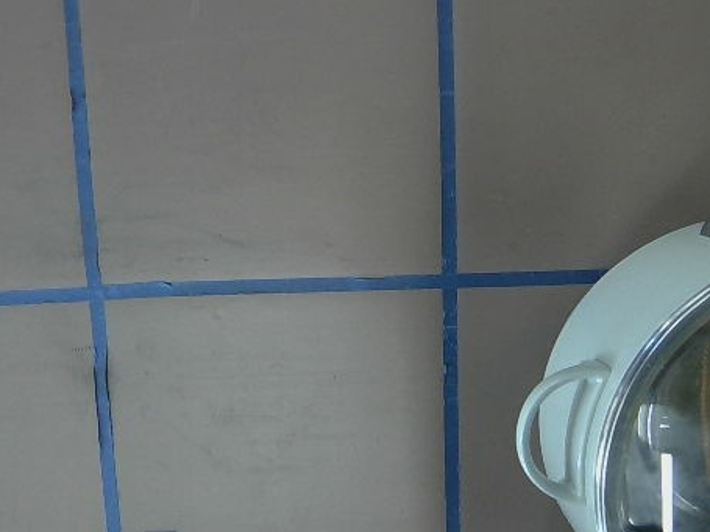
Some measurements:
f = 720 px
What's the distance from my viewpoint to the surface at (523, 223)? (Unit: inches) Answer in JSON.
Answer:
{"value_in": 18.5}
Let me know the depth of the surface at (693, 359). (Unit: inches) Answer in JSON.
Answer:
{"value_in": 17.4}
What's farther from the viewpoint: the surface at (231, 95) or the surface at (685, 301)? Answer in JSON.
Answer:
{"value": "surface at (231, 95)"}
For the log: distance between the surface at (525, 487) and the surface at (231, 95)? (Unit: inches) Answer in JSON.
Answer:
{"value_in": 12.8}
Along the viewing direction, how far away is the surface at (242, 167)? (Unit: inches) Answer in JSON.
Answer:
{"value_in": 18.6}
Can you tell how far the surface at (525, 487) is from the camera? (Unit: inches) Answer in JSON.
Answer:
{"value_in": 19.3}
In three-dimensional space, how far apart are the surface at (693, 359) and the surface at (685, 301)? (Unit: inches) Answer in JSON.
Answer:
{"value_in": 4.6}
